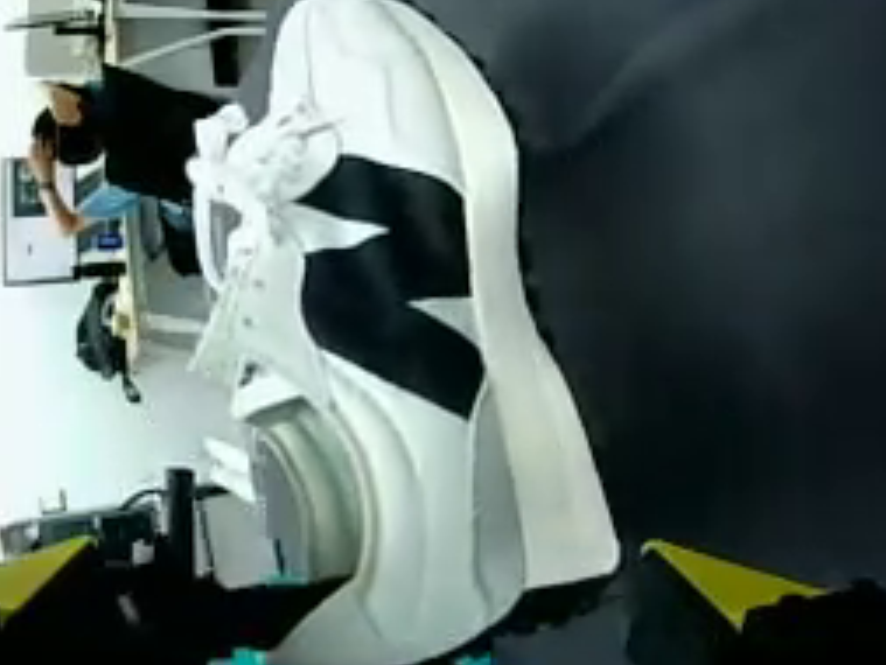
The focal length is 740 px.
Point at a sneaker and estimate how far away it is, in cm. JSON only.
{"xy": [372, 344], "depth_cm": 23.9}
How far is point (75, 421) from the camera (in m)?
2.98
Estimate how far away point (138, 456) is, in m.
3.04
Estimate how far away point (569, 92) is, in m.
0.40
